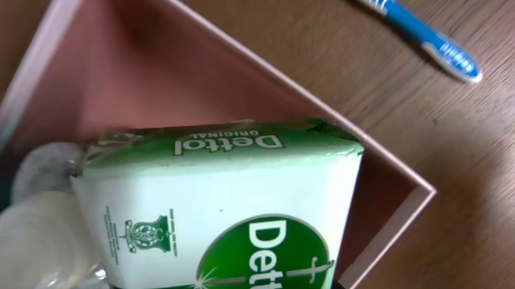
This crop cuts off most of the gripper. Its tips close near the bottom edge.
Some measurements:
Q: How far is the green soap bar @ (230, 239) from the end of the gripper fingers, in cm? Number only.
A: 3.9
